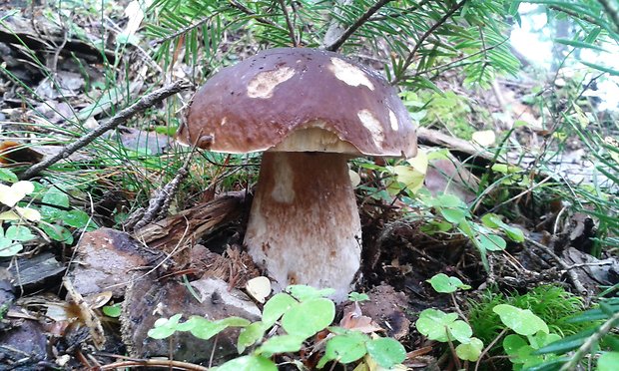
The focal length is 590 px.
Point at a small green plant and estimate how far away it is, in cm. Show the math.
Position in the image: (473, 227)
Endpoints: (420, 193), (521, 241)
Size in pixels = sqrt((521 - 420)^2 + (241 - 193)^2) = 112 px
Actual size: about 6.5 cm
Distance from the camera = focal length * actual size / size in pixels = 590 * 6.5 / 112 = 34.2 cm
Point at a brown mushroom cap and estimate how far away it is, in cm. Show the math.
Position in the image: (300, 108)
Endpoints: (192, 104), (407, 112)
Size in pixels = sqrt((407 - 192)^2 + (112 - 104)^2) = 215 px
Actual size: about 10.5 cm
Distance from the camera = focal length * actual size / size in pixels = 590 * 10.5 / 215 = 28.8 cm
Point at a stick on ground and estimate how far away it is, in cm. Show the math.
Position in the image: (108, 126)
Endpoints: (20, 178), (184, 80)
Size in pixels = sqrt((184 - 20)^2 + (178 - 80)^2) = 191 px
Actual size: about 9.9 cm
Distance from the camera = focal length * actual size / size in pixels = 590 * 9.9 / 191 = 30.6 cm
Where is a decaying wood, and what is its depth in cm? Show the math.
Position in the image: (191, 223)
Endpoints: (142, 241), (244, 202)
Size in pixels = sqrt((244 - 142)^2 + (241 - 202)^2) = 109 px
Actual size: about 6.1 cm
Distance from the camera = focal length * actual size / size in pixels = 590 * 6.1 / 109 = 33.0 cm
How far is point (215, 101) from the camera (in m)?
0.295
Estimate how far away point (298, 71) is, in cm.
29.3
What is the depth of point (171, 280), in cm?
27.3
